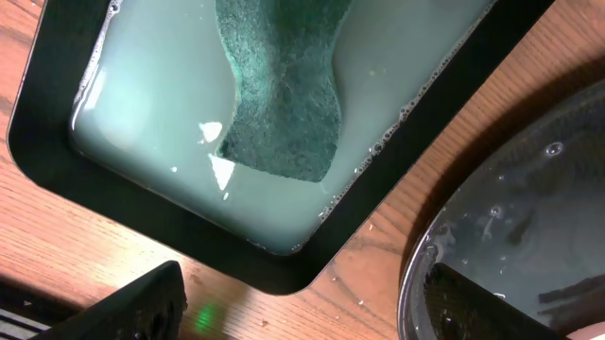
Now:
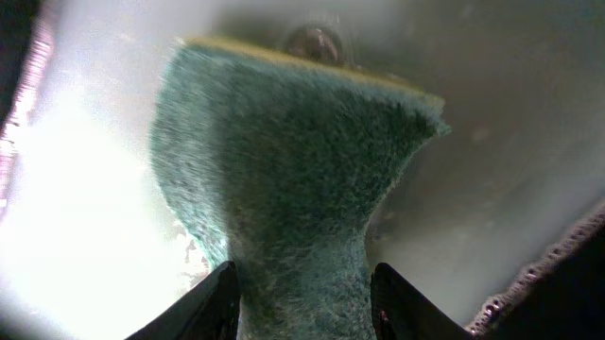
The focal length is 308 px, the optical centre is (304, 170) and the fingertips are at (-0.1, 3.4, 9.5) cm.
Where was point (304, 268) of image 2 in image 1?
[300, 66]
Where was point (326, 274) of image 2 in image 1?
[311, 74]
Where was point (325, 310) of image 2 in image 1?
[310, 98]
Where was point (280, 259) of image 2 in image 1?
[289, 54]
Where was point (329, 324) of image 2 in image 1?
[313, 107]
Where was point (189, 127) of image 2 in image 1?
out of view
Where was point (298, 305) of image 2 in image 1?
[297, 89]
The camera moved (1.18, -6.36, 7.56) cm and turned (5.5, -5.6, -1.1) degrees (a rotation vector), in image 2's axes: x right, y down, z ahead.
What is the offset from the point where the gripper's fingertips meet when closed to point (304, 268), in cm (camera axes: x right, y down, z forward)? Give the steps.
In image 1: (300, 66)
Lens distortion: small
Corrected for the turn = (300, 66) rotated by (-5.5, 5.6, 1.1) degrees = (332, 98)
Shift in y = 98 − 268 = -170 px
Pixels from centre = 98 − 170 = -72 px
Depth = (focal length × move down − pixels from centre × move ahead) ÷ shift = (308 × (-6.36) − (-72) × 7.56) ÷ (-170) = (-1958.88 − (-544.32)) ÷ (-170) = -1414.56 ÷ (-170) = 8.3 cm
Right of the camera = (x − centre x) × depth ÷ focal length = (304 − 304) × 8.3 ÷ 308 = 0.0 cm
Down from the camera = (y − centre y) × depth ÷ focal length = (268 − 170) × 8.3 ÷ 308 = 2.6 cm
From the fingertips = (right, down, depth) − fingertips = (0.0, 2.6, 8.3) − (-0.1, 3.4, 9.5) = (0.1, -0.8, -1.2) cm
If I closed now, would that point be between the fingertips? maybe
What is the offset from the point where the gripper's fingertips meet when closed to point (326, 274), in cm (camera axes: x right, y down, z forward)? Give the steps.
In image 1: (311, 74)
Lens distortion: small
Corrected for the turn = (311, 74) rotated by (-5.5, 5.6, 1.1) degrees = (342, 105)
Shift in y = 105 − 274 = -169 px
Pixels from centre = 105 − 170 = -65 px
Depth = (focal length × move down − pixels from centre × move ahead) ÷ shift = (308 × (-6.36) − (-65) × 7.56) ÷ (-169) = (-1958.88 − (-491.4)) ÷ (-169) = -1467.48 ÷ (-169) = 8.7 cm
Right of the camera = (x − centre x) × depth ÷ focal length = (326 − 304) × 8.7 ÷ 308 = 0.6 cm
Down from the camera = (y − centre y) × depth ÷ focal length = (274 − 170) × 8.7 ÷ 308 = 2.9 cm
From the fingertips = (right, down, depth) − fingertips = (0.6, 2.9, 8.7) − (-0.1, 3.4, 9.5) = (0.7, -0.5, -0.8) cm
If I closed now, would that point be between the fingertips? yes
